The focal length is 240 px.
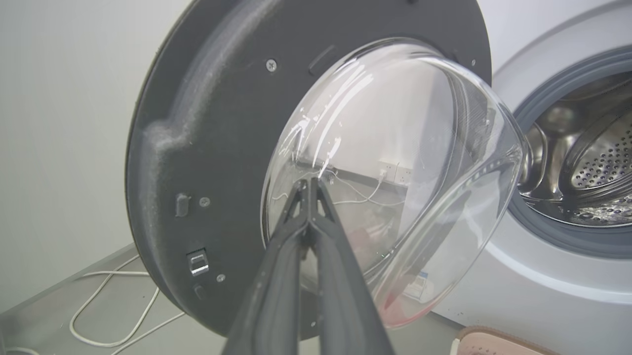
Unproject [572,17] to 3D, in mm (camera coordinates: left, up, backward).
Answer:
(-357, 212, -306)

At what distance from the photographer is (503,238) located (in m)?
0.477

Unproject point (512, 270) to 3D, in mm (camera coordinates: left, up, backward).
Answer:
(-400, -203, -472)

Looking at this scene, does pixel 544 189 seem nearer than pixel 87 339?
Yes

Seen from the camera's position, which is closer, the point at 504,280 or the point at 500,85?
the point at 500,85

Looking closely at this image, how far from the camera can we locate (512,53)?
0.355m

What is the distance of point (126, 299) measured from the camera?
0.709 meters

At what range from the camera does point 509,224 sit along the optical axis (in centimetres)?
46.3

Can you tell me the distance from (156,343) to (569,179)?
3.169 feet

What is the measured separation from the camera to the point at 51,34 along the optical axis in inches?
20.57

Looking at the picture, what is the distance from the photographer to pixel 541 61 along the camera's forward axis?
0.353 m

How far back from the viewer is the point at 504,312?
515mm

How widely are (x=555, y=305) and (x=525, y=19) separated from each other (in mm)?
533

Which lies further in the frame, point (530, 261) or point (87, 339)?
point (87, 339)

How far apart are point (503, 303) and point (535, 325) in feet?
0.250

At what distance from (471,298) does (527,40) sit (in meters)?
0.537

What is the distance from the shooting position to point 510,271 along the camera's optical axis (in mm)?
475
